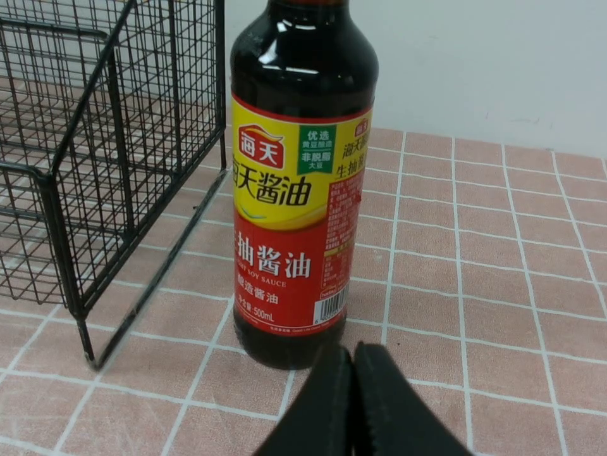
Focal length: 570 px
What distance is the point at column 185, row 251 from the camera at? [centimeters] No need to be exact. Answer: 41cm
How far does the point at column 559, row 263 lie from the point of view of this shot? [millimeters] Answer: 433mm
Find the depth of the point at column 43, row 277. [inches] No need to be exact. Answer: 15in
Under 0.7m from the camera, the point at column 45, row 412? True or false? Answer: True
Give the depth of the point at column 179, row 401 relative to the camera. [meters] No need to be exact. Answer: 0.31m
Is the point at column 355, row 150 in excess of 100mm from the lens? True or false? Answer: True
